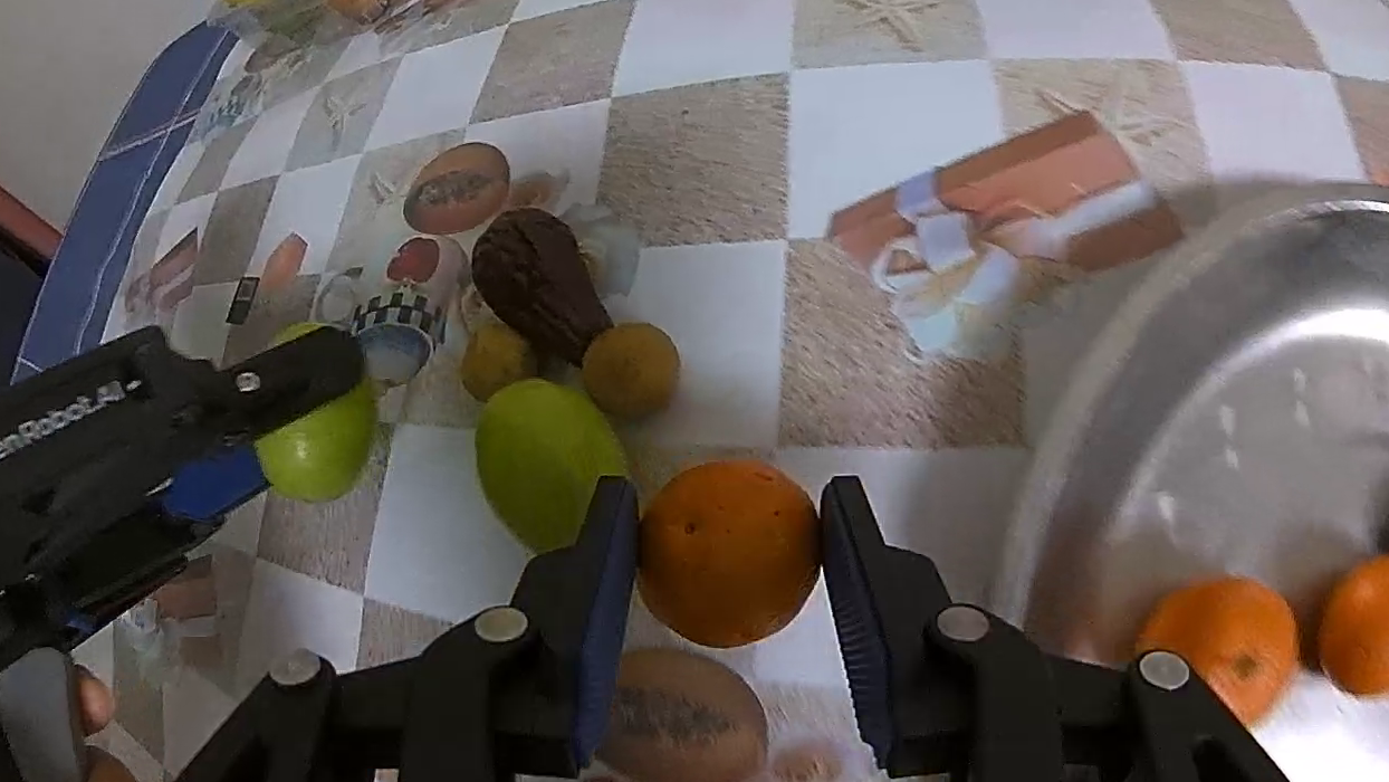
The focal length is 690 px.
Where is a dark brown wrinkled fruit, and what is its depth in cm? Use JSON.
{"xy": [529, 272], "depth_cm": 19.1}
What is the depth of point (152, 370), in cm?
9.0
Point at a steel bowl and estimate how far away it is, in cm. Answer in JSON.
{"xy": [1248, 418], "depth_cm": 13.9}
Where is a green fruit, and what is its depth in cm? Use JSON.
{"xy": [547, 442], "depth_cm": 16.0}
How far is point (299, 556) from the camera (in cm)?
20.6
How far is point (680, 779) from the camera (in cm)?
14.7
